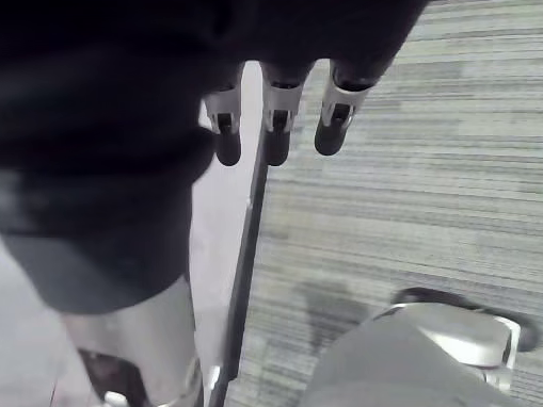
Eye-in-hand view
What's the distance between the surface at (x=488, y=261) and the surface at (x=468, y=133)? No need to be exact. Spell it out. Nine inches.
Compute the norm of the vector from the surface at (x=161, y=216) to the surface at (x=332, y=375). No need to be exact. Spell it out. Six inches.
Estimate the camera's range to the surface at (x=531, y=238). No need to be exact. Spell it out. Twenty-one inches.
